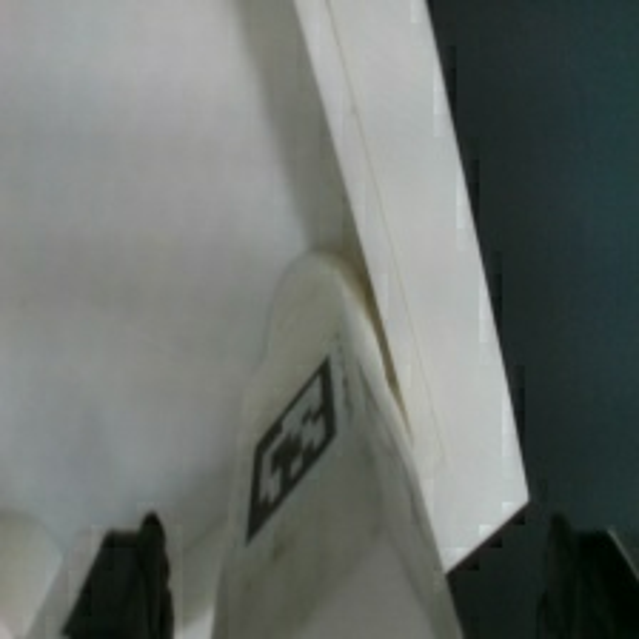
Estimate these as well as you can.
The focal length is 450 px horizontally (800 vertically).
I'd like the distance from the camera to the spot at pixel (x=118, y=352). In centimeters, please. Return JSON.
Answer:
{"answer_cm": 14.3}
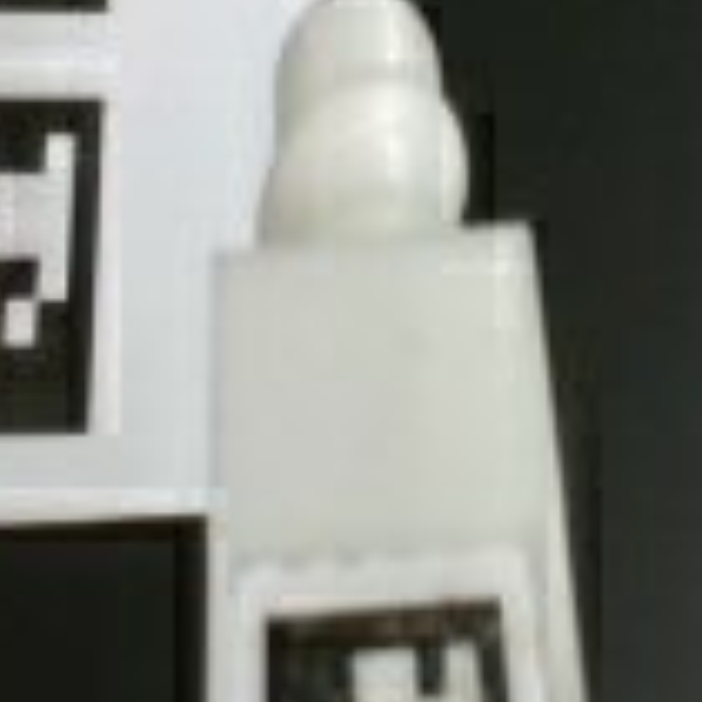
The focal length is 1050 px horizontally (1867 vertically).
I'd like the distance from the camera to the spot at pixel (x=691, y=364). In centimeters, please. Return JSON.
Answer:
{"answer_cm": 21.6}
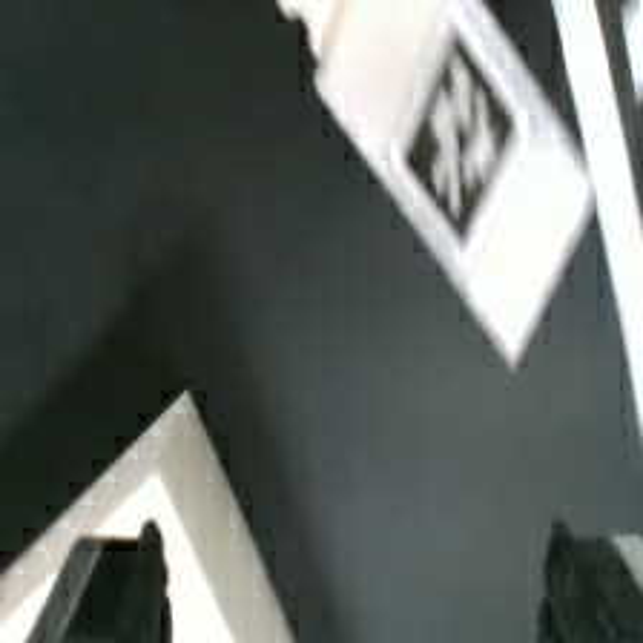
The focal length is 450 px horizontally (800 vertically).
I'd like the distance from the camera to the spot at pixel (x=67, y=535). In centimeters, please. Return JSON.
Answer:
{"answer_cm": 15.2}
